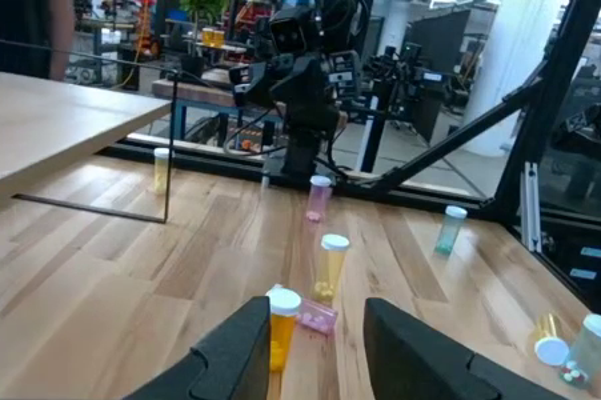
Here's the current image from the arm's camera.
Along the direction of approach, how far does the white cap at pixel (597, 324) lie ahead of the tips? About 8.8 inches.
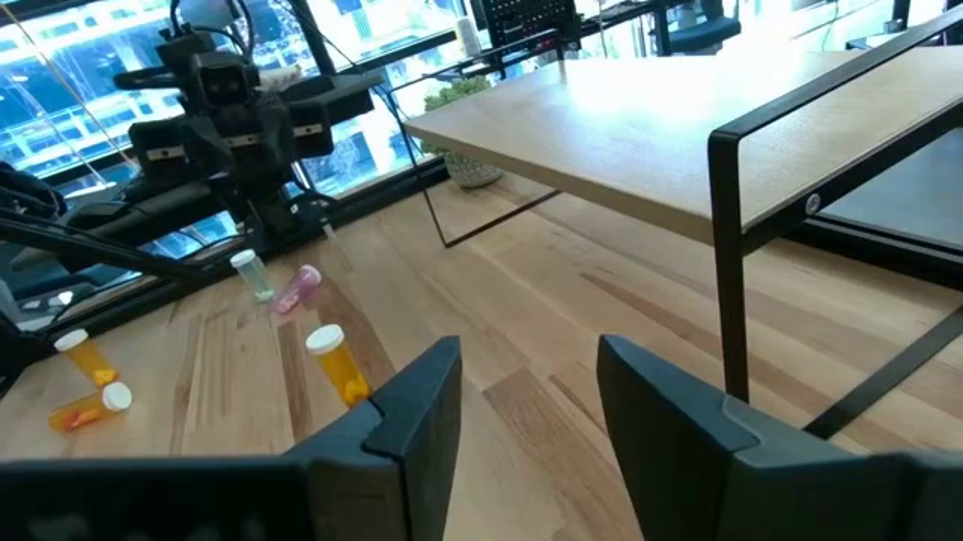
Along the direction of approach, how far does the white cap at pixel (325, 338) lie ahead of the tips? About 8.3 inches.
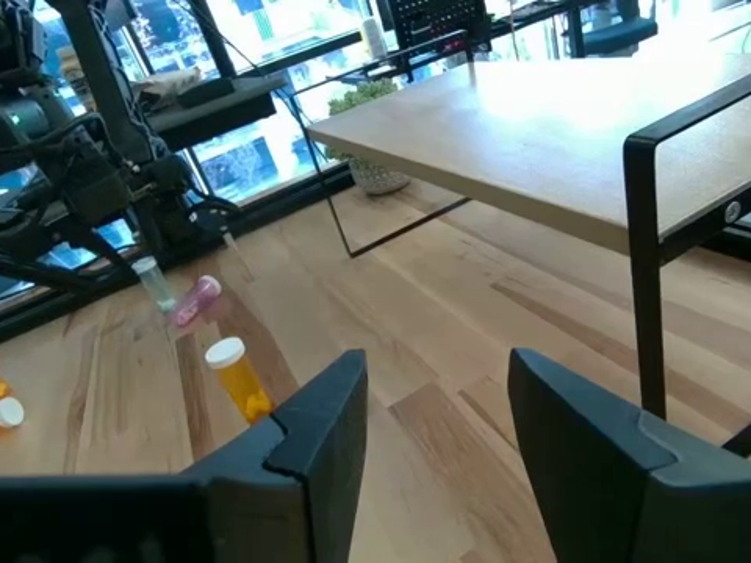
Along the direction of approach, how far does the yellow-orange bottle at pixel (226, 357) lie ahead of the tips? About 8.2 inches.
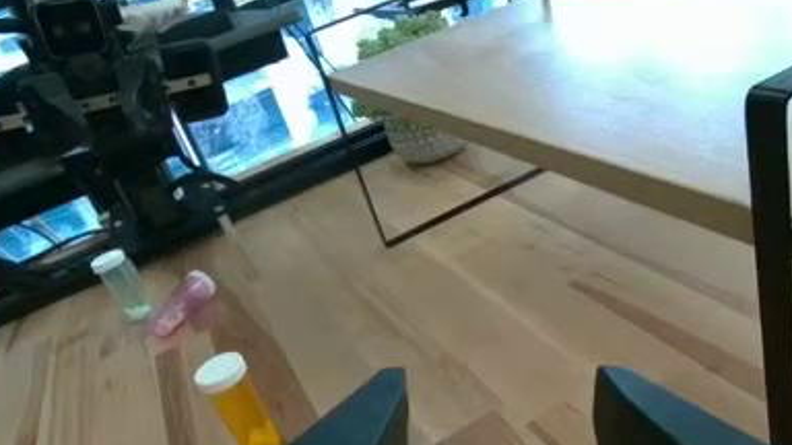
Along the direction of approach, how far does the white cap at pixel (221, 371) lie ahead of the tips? About 8.3 inches.
